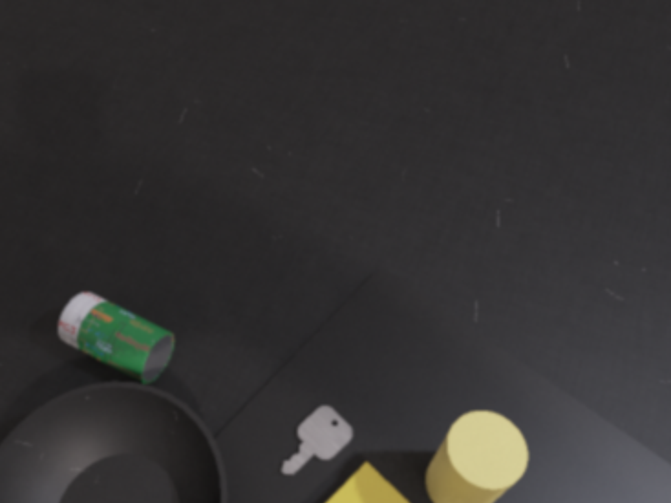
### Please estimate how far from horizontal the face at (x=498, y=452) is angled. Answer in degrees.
0

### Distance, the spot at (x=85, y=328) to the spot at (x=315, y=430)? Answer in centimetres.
14.6

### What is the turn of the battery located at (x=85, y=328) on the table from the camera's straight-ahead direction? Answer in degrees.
67

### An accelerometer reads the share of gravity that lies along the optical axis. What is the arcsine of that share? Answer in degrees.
56

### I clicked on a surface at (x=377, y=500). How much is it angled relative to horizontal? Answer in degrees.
0

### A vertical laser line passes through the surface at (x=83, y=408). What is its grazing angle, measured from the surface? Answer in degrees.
29

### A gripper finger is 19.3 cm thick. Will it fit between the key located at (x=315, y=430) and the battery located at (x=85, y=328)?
no

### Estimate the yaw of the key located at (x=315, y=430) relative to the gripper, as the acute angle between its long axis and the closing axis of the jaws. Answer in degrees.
43

